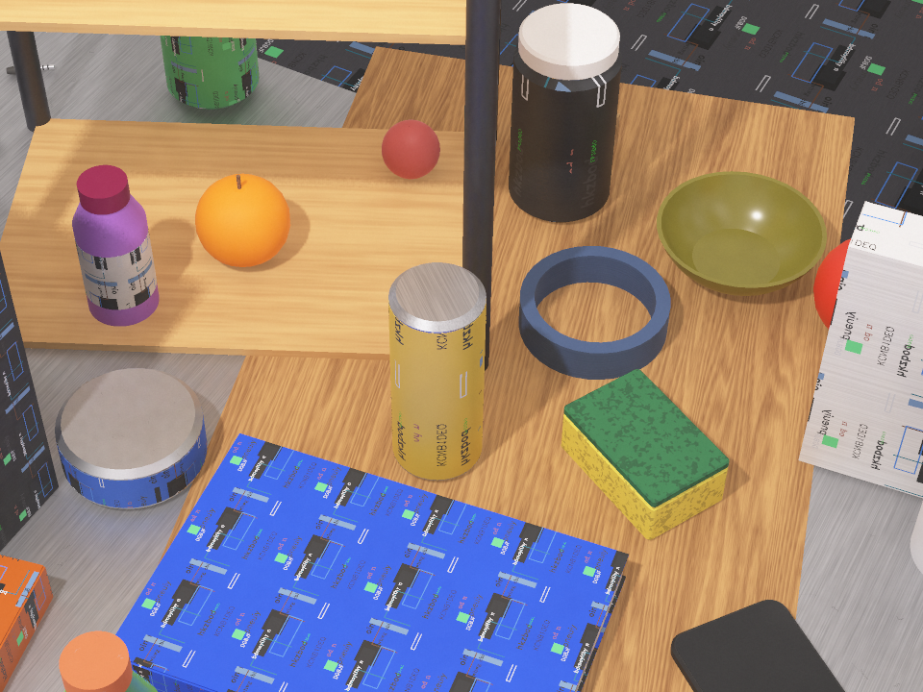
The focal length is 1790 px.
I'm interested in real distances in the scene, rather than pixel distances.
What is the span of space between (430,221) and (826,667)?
16.09 inches

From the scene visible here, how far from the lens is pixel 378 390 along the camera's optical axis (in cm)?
109.4

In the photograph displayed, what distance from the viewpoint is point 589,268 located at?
1.15 meters

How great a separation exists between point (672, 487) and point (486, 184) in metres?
0.20

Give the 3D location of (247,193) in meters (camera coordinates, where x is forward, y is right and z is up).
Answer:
(1.124, -0.134, 0.096)

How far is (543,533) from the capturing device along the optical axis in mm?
994

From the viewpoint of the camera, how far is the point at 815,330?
3.716ft

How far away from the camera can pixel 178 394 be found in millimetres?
1044

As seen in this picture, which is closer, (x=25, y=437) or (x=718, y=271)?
(x=25, y=437)

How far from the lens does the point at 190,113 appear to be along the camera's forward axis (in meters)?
1.27

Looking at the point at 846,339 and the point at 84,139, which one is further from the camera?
the point at 84,139

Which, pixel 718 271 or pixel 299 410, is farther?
pixel 718 271

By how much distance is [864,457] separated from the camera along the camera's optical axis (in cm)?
103.5

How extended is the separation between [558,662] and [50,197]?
498mm

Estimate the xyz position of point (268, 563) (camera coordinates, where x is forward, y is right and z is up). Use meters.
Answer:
(0.978, -0.105, -0.119)

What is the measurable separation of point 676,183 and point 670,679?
1.307 ft

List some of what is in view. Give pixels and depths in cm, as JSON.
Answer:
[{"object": "book", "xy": [363, 589], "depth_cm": 96.7}, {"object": "sponge", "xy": [644, 454], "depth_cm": 101.4}]

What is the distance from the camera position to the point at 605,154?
1163 millimetres
